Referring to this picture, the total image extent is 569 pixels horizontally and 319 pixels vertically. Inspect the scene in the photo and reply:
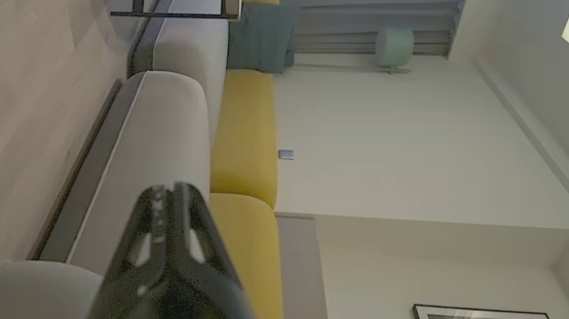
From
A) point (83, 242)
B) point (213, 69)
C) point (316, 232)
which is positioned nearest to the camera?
point (83, 242)

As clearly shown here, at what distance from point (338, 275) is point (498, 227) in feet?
2.87

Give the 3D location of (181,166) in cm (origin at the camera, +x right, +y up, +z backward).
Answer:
(-30.2, -2.0, -143.6)

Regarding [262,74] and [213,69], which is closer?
[213,69]

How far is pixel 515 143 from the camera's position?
3.61 meters

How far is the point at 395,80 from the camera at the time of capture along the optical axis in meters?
4.23

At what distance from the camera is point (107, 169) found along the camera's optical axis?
1340mm

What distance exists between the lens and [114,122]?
1560 mm

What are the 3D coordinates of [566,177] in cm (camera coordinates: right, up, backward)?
(161.8, -9.9, -327.8)

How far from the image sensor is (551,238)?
2950mm

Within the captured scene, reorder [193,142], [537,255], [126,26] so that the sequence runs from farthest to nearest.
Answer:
[537,255] → [126,26] → [193,142]

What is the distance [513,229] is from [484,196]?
0.25 metres

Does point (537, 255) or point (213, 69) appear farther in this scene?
point (537, 255)

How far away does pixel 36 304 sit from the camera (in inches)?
26.16

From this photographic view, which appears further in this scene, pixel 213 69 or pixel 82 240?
pixel 213 69

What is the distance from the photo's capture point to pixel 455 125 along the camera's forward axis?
3.73 m

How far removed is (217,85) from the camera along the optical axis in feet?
7.81

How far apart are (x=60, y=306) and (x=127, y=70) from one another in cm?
147.7

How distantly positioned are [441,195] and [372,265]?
1.871 feet

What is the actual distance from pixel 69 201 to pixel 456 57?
389.3 centimetres

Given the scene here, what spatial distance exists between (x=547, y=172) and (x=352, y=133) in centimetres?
115.1

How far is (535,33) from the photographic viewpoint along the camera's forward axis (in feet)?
12.86

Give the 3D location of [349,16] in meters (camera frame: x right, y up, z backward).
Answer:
(0.522, 1.194, -4.275)
